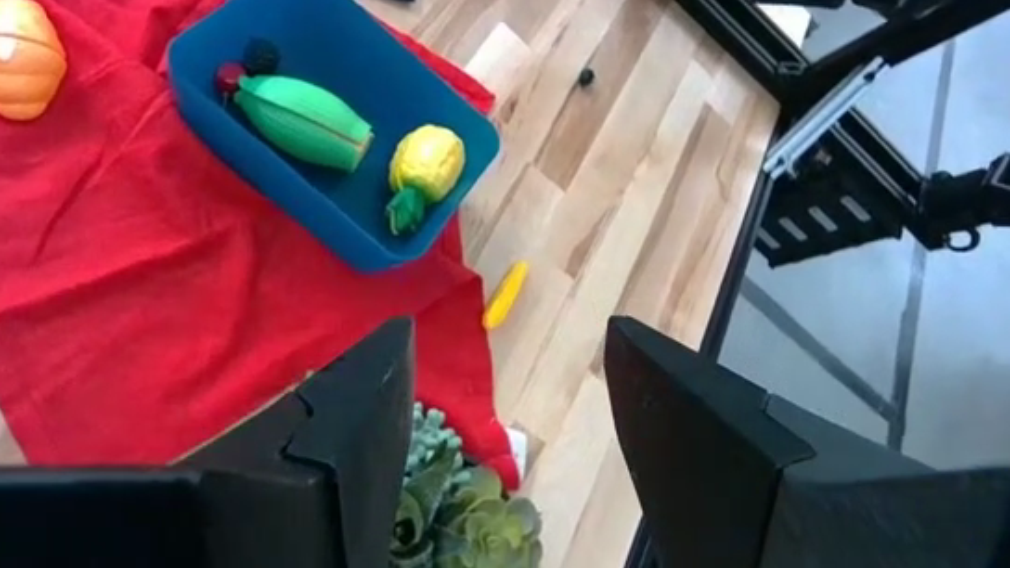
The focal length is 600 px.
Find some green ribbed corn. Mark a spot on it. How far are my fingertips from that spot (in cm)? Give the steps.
Where the fingertips would meet: at (521, 348), depth ≈ 11.0 cm
Green ribbed corn: at (299, 116), depth ≈ 38.4 cm
Forward = object depth − fingertip depth = 38.4 − 11.0 = 27.4 cm
Right of the fingertips ≈ -11.6 cm
Down from the fingertips ≈ -10.0 cm
Total distance = √(forward² + right² + down²) = √(27.4² + (-11.6)² + (-10.0)²) = 31.4 cm
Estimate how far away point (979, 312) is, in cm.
258.1
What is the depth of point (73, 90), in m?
0.362
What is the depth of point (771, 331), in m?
1.908
